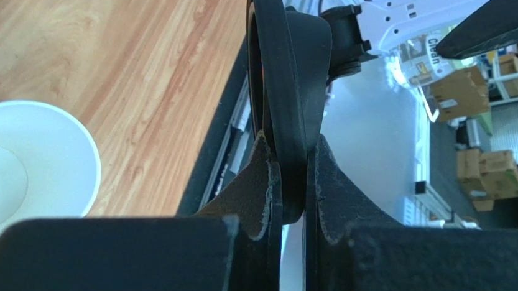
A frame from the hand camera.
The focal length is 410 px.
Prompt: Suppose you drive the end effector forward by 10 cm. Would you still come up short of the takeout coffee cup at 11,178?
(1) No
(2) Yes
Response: 1

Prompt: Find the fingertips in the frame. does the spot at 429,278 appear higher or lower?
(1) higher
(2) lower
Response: 2

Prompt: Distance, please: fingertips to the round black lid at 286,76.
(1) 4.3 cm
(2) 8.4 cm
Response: 1

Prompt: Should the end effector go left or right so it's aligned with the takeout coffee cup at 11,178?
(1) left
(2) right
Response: 1

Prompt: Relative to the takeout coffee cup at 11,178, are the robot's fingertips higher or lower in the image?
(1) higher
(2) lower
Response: 1

